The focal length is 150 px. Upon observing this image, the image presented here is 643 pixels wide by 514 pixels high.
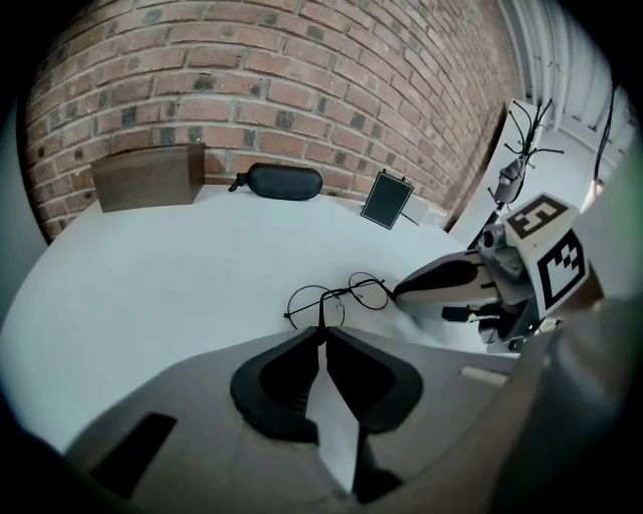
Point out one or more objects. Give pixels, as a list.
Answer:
- glasses (336,296)

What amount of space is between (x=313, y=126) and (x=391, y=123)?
26.1cm

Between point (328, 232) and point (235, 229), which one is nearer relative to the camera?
point (235, 229)

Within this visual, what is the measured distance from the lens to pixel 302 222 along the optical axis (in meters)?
0.265

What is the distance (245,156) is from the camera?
0.967 feet

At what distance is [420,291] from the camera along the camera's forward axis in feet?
0.458

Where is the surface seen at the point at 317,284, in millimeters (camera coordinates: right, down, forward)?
(-4, 35, 168)

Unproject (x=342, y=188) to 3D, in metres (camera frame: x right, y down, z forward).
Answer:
(0.066, -0.212, 0.464)

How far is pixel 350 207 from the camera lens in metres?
0.408

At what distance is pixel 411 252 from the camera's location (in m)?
0.307

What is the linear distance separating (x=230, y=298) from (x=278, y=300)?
45mm

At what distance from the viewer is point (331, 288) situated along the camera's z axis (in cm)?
16.9

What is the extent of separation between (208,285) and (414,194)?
0.807 metres

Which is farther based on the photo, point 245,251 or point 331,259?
point 331,259

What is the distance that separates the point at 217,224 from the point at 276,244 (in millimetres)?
96

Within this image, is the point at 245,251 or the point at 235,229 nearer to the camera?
the point at 245,251

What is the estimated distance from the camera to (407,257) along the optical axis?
28.2 centimetres

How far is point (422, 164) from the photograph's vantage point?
52.2cm
